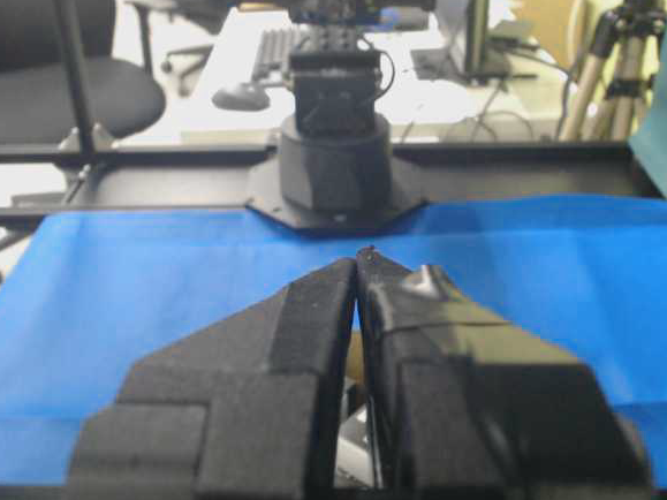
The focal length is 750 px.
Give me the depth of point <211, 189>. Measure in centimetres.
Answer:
91 centimeters
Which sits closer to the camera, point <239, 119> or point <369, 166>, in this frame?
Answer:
Point <369, 166>
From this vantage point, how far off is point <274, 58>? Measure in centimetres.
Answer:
166 centimeters
